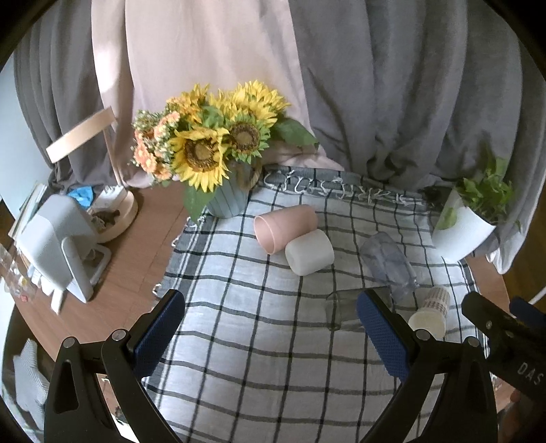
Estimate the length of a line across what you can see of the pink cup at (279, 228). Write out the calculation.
Real span ≈ 12.1 cm
Edges: (256, 237), (316, 216)
Span in the image = √((316 - 256)² + (237 - 216)²) = 64 px
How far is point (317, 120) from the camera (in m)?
0.456
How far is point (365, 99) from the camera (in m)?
0.312
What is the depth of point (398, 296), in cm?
32.4
